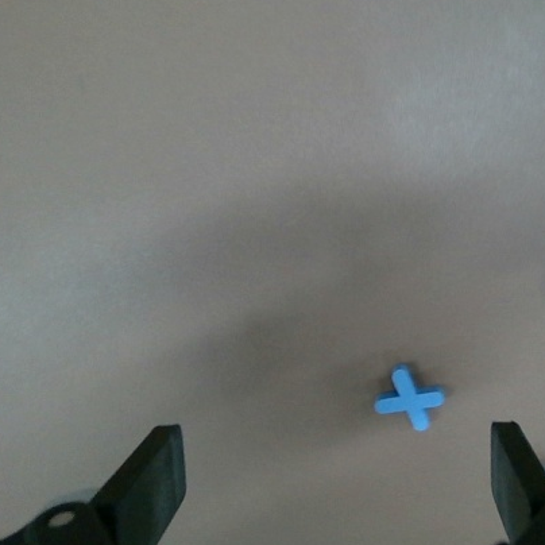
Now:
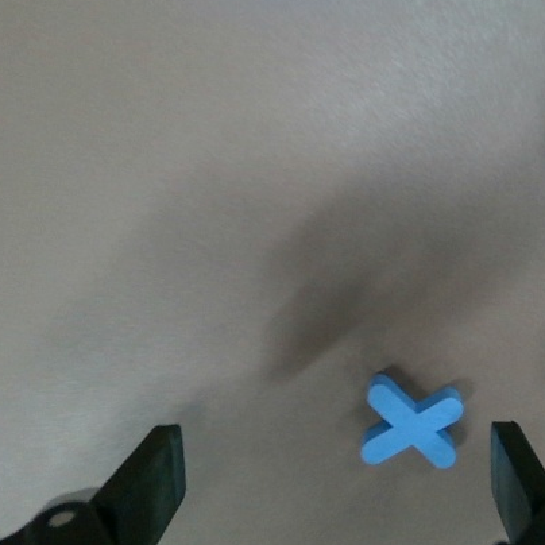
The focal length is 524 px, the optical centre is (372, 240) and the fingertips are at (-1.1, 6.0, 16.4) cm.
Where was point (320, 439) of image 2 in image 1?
[354, 387]
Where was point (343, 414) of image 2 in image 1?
[371, 379]
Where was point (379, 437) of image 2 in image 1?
[389, 399]
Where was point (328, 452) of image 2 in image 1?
[352, 398]
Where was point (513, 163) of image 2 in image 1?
[523, 279]
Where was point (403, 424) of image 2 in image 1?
[406, 397]
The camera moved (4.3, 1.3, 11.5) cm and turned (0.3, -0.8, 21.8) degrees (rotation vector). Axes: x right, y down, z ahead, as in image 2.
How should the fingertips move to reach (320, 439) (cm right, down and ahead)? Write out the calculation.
Same point in image 1: (354, 387)
Lens distortion: small
With the camera's turn undone = (354, 387) rotated by (-0.3, 0.8, -21.8) degrees = (418, 385)
Disparity in x = 418 - 320 = 98 px
Pixels from centre = 418 - 372 = 46 px
Depth = (focal length · move right - pixels from centre · move ahead) / disparity = (524 · 4.3 - 46 · 11.5) / 98 = (2253.2 - 529) / 98 = 1724.2 / 98 = 17.6 cm
Right of the camera = (x - centre x) · depth / focal length = (320 - 372) · 17.6 / 524 = -1.7 cm
Down from the camera = (y - centre y) · depth / focal length = (439 - 240) · 17.6 / 524 = 6.7 cm
Offset = (right, down, depth) - fingertips = (-1.7, 6.7, 17.6) - (-1.1, 6.0, 16.4) = (-0.6, 0.7, 1.2) cm
Between the fingers? maybe
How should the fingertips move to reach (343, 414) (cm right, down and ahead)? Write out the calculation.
Same point in image 1: (371, 379)
Lens distortion: small
With the camera's turn undone = (371, 379) rotated by (-0.3, 0.8, -21.8) degrees = (430, 371)
Disparity in x = 430 - 343 = 87 px
Pixels from centre = 430 - 372 = 58 px
Depth = (focal length · move right - pixels from centre · move ahead) / disparity = (524 · 4.3 - 58 · 11.5) / 87 = (2253.2 - 667) / 87 = 1586.2 / 87 = 18.2 cm
Right of the camera = (x - centre x) · depth / focal length = (343 - 372) · 18.2 / 524 = -1.0 cm
Down from the camera = (y - centre y) · depth / focal length = (414 - 240) · 18.2 / 524 = 6.0 cm
Offset = (right, down, depth) - fingertips = (-1.0, 6.0, 18.2) - (-1.1, 6.0, 16.4) = (0.1, 0.0, 1.8) cm
Between the fingers? no
